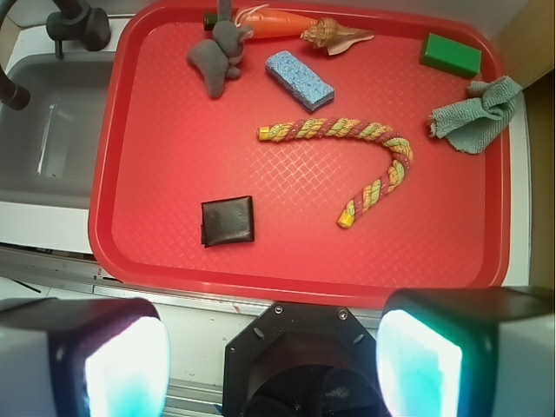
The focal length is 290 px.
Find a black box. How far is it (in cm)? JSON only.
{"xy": [228, 221], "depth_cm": 26.4}
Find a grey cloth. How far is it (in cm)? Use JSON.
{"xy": [474, 113], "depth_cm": 24.8}
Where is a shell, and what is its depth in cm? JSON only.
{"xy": [334, 37], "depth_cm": 28.3}
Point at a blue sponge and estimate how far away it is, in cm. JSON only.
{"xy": [299, 79], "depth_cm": 28.2}
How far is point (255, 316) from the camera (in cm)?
28.4
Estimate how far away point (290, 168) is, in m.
0.29
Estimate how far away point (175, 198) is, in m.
0.29
